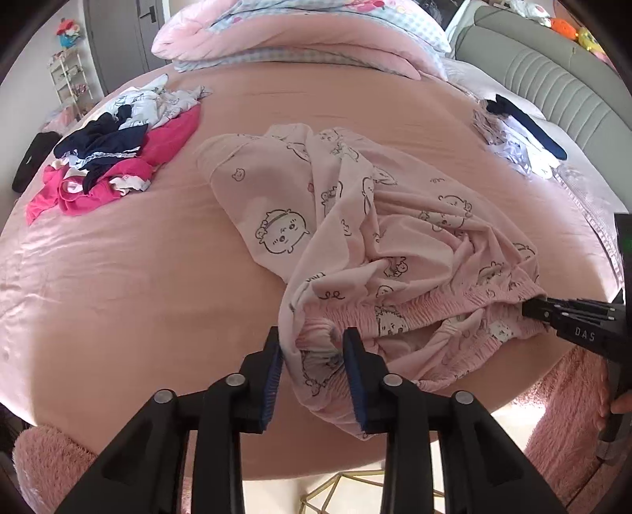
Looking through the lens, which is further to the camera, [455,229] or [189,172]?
[189,172]

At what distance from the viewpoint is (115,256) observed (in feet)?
0.621

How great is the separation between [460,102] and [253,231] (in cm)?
71.9

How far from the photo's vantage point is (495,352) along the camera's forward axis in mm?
158

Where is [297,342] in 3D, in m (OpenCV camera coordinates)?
(-0.008, 0.036, 0.116)

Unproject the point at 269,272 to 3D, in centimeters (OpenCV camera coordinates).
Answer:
(-3.4, 0.2, 18.7)

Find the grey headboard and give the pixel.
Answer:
(552, 75)

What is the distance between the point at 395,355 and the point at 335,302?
0.060m

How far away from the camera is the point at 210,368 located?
0.486 feet

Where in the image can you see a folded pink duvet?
(300, 36)

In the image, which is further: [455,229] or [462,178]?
[462,178]

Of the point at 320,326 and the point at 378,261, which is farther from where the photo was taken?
the point at 378,261

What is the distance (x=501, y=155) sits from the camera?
0.335m

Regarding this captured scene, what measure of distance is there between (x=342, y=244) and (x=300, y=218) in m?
0.053

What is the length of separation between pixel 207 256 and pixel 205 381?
102mm

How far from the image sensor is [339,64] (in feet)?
1.839

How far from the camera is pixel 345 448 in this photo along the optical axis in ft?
0.417

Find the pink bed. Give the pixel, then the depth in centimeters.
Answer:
(138, 277), 18.0 centimeters

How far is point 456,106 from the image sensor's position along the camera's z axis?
0.453m

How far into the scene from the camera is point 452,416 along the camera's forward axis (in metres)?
0.059
